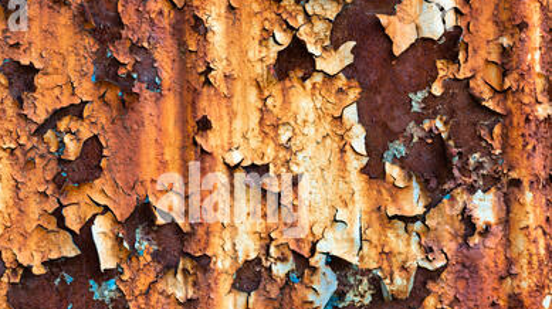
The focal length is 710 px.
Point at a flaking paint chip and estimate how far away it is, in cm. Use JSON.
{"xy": [335, 58], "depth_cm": 36.1}
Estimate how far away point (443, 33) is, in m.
0.36
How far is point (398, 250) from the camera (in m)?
0.36
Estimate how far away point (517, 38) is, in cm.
35.2
